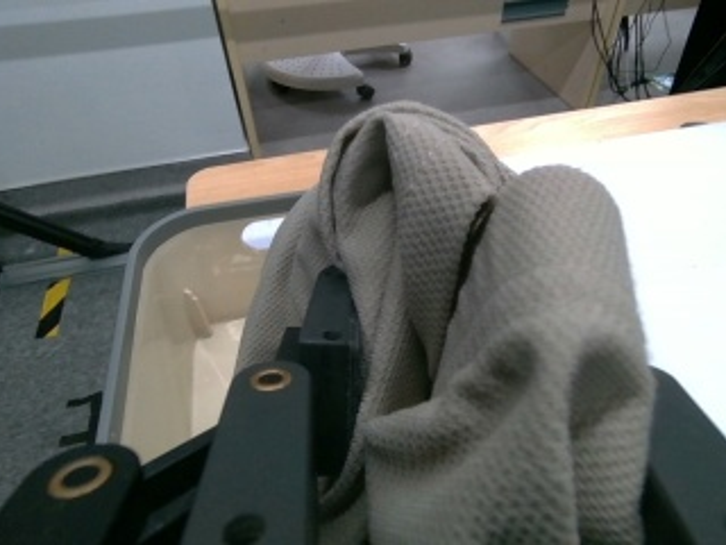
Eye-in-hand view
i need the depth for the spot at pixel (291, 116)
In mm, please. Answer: Around 1825 millimetres.
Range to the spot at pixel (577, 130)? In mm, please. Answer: 535 millimetres or so.
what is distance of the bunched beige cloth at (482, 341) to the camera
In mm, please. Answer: Estimated at 63 millimetres.
